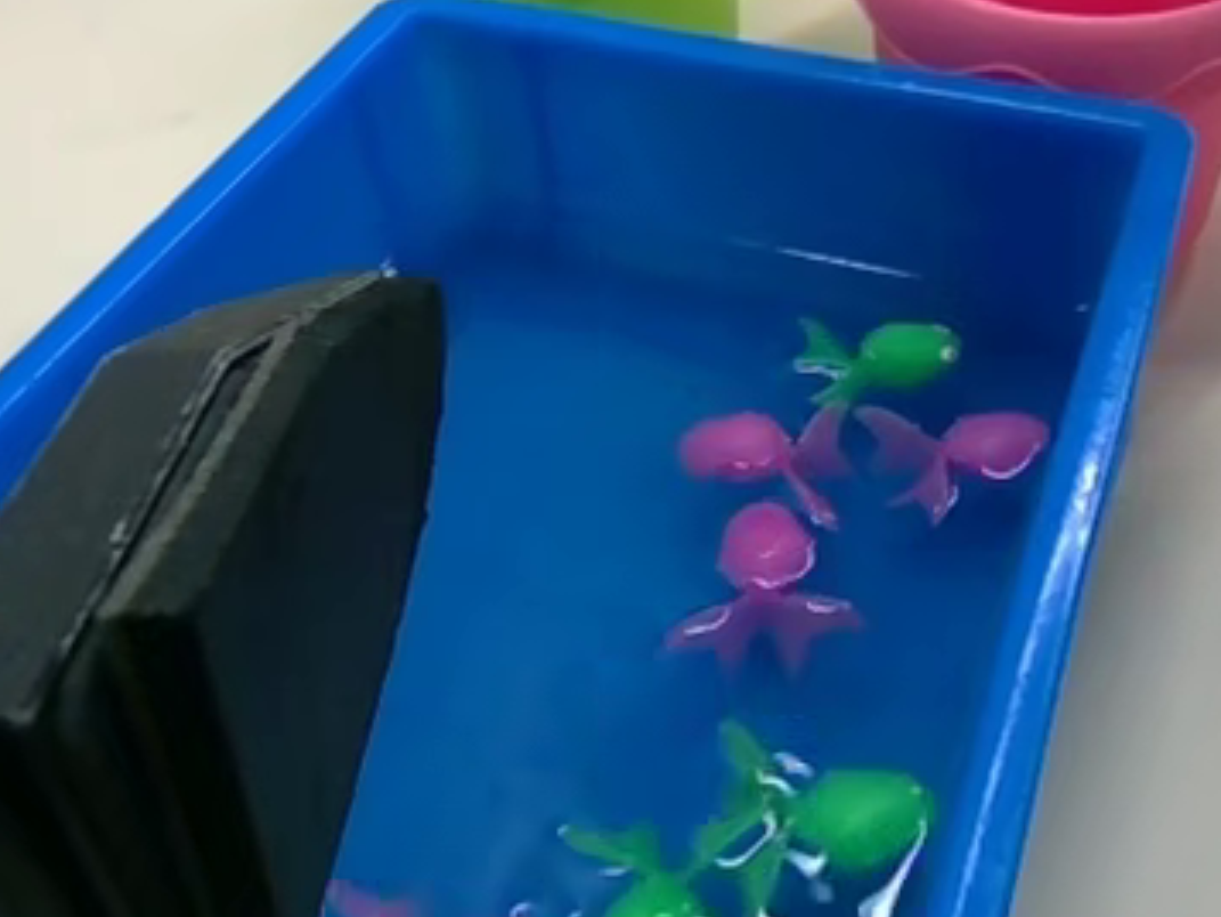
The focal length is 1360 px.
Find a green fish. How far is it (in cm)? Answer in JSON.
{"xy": [904, 354], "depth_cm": 32.1}
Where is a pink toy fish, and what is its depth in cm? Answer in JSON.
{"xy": [990, 446], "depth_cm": 30.2}
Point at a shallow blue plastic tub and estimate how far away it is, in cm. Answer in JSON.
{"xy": [631, 200], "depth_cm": 35.6}
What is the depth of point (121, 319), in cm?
25.5
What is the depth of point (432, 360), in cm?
9.4
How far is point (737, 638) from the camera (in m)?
0.275
